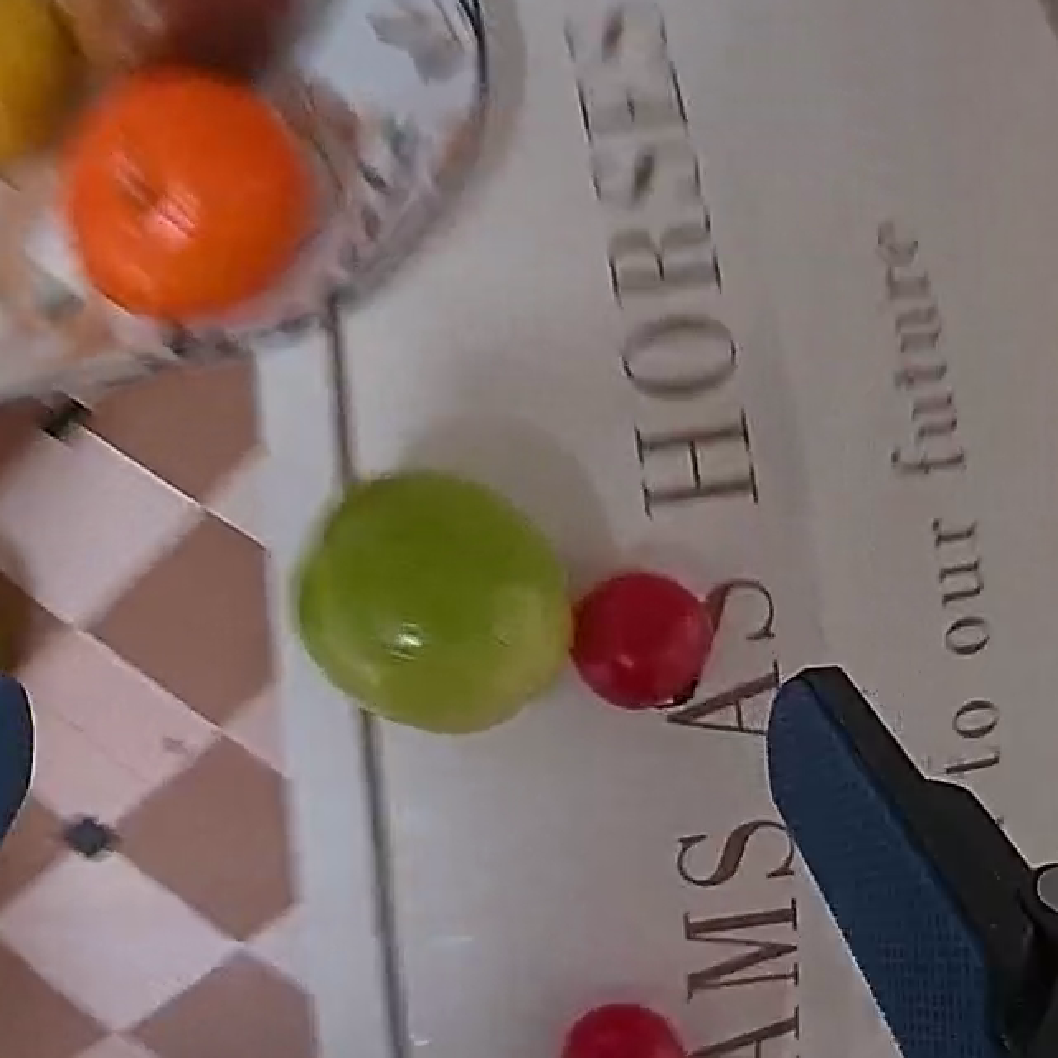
Question: State which way the orange near (187, 182) must move sideways for it to be horizontally centred in the photo.
Answer: right

Question: Does the green fruit near (434, 599) have a width below 8 centimeters? Reply YES or NO.
Answer: YES

Question: Compared to the orange near (187, 182), which way vertically is the green fruit near (434, 599) in the image, down or up?
Answer: down

Question: in this photo, which way does the orange near (187, 182) have to slide to end up at the green fruit near (434, 599): right or left?
Answer: right

Question: Does the orange near (187, 182) span less than 3.4 centimeters in width? Reply YES or NO.
Answer: NO

